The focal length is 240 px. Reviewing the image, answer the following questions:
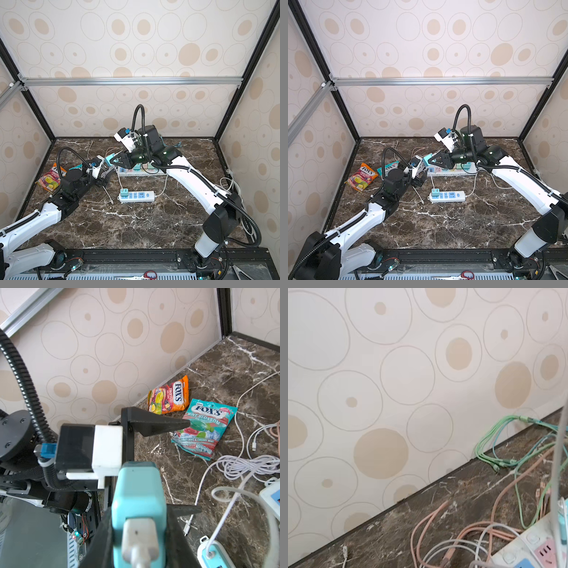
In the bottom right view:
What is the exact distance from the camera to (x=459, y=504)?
46.2 centimetres

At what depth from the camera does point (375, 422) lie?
1.704ft

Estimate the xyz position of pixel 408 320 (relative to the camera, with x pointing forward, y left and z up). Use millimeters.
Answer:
(478, 28, 175)

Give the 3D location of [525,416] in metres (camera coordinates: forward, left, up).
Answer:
(0.609, -0.257, 0.030)

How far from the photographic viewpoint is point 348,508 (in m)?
0.55

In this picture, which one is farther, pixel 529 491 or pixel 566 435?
pixel 566 435

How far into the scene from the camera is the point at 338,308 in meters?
0.45

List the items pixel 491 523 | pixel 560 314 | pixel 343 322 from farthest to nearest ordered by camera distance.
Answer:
pixel 560 314, pixel 343 322, pixel 491 523

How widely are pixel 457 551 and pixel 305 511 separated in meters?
0.32

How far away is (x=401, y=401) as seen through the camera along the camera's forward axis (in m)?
0.52

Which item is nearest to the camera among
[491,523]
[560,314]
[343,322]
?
[491,523]

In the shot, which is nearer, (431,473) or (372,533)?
(372,533)

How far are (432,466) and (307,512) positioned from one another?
0.26 m

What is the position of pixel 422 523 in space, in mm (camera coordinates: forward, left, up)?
(461, 8, -169)

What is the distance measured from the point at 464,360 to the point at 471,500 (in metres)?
0.27

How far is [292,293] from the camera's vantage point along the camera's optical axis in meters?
0.43

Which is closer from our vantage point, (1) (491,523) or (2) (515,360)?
(1) (491,523)

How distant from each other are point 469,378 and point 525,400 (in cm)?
17.0

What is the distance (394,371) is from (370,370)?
42 mm

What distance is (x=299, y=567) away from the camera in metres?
0.51

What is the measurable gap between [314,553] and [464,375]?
45.4 cm

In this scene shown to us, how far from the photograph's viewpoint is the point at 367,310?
45.9 cm

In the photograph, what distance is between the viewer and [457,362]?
0.53m
